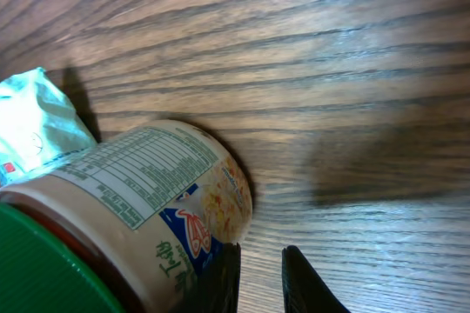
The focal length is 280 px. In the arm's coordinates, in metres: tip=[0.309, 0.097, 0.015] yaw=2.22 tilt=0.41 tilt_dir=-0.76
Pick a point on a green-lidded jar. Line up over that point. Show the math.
Green-lidded jar: at (42, 281)
Going straight down, the gripper lands at: (286, 216)
Error right in the image ≈ -0.034 m
Error up in the image ≈ 0.023 m (measured parallel to the ground, though from here the point appears below the landing spot)
Image right, in the arm's axes = (cos(yaw), sin(yaw)) = (cos(2.22), sin(2.22)) = (-0.605, 0.797)
Image up, in the arm's axes = (-sin(yaw), cos(yaw)) = (-0.797, -0.605)
Move = error right · image right + error up · image up = -0.034 · (-0.605, 0.797) + 0.023 · (-0.797, -0.605) = (0.002, -0.041) m
Target = tip + move = (0.309, 0.097) + (0.002, -0.041) = (0.311, 0.056) m
Distance to move = √(0.002² + (-0.041)²) = 0.041 m
Lined up before moving (within 0.02 m)? 0.041 ≥ 0.02, so no
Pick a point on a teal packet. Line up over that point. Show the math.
Teal packet: at (40, 136)
Going straight down, the gripper lands at: (286, 216)
Error right in the image ≈ -0.109 m
Error up in the image ≈ 0.025 m
Image right, in the arm's axes = (cos(yaw), sin(yaw)) = (cos(2.22), sin(2.22)) = (-0.605, 0.797)
Image up, in the arm's axes = (-sin(yaw), cos(yaw)) = (-0.797, -0.605)
Move = error right · image right + error up · image up = -0.109 · (-0.605, 0.797) + 0.025 · (-0.797, -0.605) = (0.046, -0.102) m
Target = tip + move = (0.309, 0.097) + (0.046, -0.102) = (0.355, -0.005) m
Distance to move = √(0.046² + (-0.102)²) = 0.112 m
Lined up before moving (within 0.02 m)? 0.112 ≥ 0.02, so no
